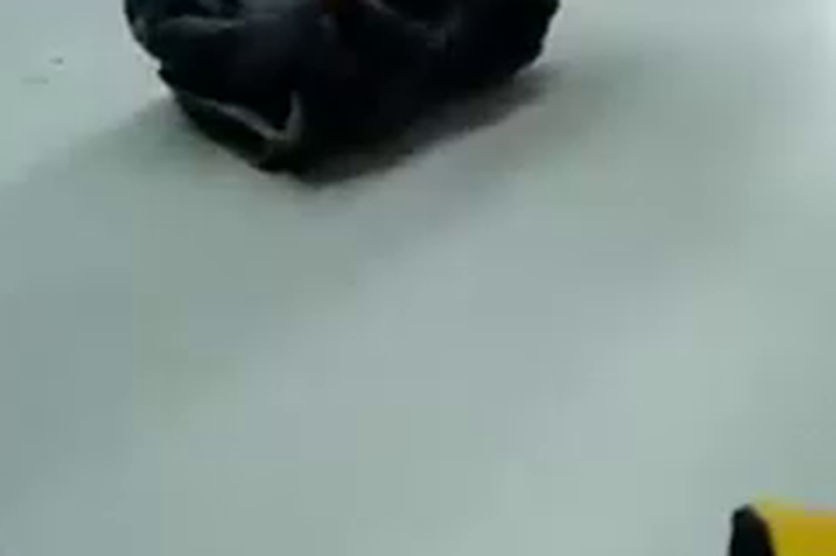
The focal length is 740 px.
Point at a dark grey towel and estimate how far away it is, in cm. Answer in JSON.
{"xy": [299, 78], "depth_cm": 31.2}
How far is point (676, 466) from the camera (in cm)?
16.9
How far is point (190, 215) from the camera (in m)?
0.31
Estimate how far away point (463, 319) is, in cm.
23.0
